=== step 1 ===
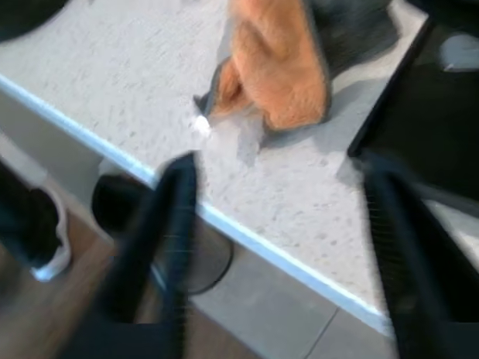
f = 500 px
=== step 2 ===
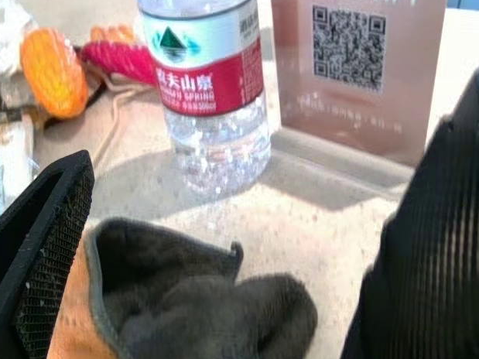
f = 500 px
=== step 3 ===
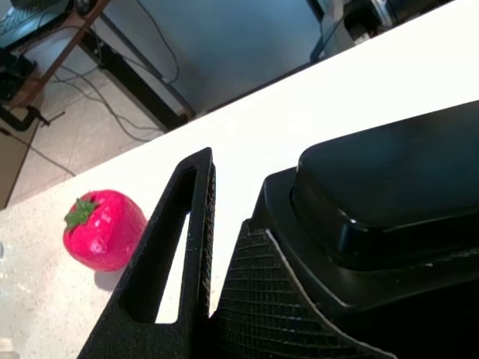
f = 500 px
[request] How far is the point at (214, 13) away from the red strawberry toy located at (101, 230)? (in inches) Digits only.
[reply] 56.9
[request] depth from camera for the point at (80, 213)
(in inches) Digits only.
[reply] 18.4
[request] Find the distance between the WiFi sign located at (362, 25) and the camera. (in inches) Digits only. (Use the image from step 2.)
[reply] 10.6
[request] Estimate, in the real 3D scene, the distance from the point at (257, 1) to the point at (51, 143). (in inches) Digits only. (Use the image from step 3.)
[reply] 58.7
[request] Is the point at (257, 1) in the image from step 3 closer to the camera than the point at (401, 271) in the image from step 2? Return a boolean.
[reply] False
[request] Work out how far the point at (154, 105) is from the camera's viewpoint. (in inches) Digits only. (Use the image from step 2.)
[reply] 16.1
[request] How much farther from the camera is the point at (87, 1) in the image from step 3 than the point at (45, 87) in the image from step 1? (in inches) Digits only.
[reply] 28.2
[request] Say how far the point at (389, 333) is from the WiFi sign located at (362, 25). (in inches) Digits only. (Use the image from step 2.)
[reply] 8.7
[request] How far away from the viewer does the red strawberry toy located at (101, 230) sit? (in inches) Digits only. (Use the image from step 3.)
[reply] 17.7
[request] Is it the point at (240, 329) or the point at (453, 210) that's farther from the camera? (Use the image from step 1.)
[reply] point at (240, 329)
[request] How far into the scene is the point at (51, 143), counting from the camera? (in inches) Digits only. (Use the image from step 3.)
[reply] 105.5
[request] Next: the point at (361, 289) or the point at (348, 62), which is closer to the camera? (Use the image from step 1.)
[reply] point at (361, 289)
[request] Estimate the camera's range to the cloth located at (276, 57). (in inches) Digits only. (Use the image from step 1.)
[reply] 12.9
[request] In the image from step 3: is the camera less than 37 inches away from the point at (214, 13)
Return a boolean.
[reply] False
